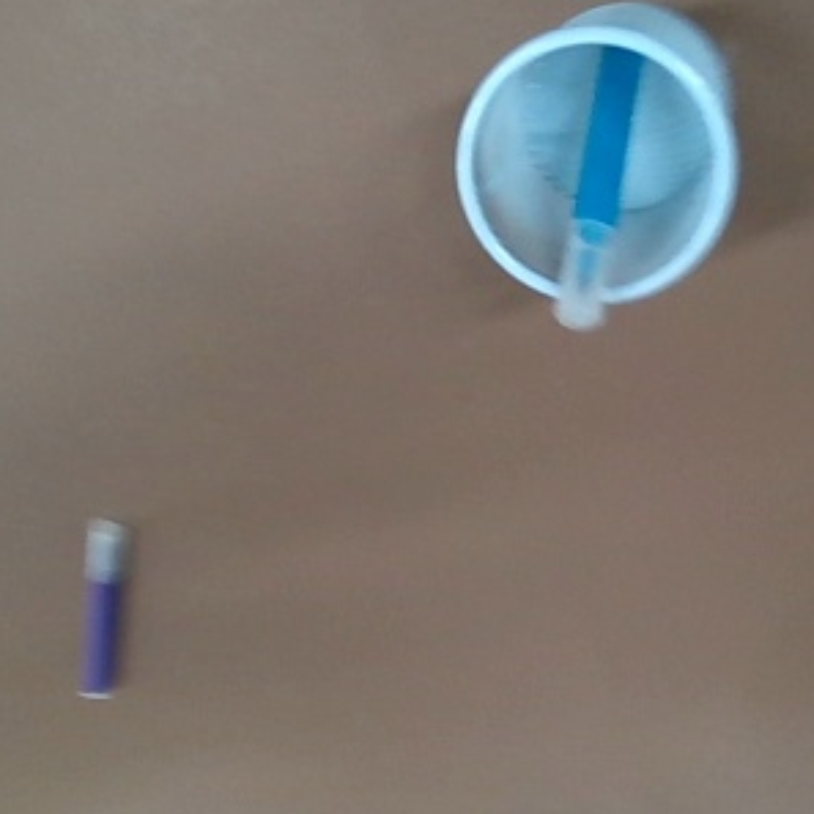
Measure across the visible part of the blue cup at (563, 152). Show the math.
Actual size ~ 8.8 cm
Edge pixels: (459, 152), (735, 152)
Apparent size = 735 - 459 = 276 px
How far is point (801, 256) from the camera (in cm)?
43.6
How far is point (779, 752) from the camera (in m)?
0.57
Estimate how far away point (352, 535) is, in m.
0.56
